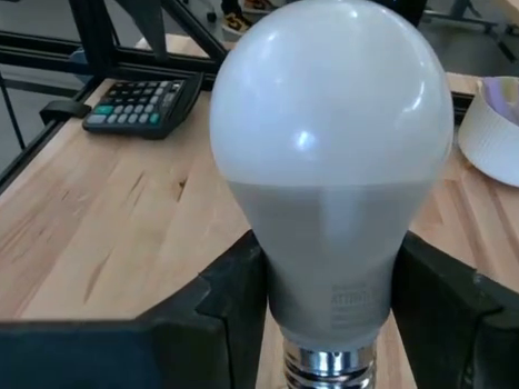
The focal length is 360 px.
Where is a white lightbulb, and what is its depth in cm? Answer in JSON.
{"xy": [329, 156], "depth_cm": 6.6}
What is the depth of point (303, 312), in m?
0.089
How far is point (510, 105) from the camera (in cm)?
42.9
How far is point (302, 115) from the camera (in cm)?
6.6
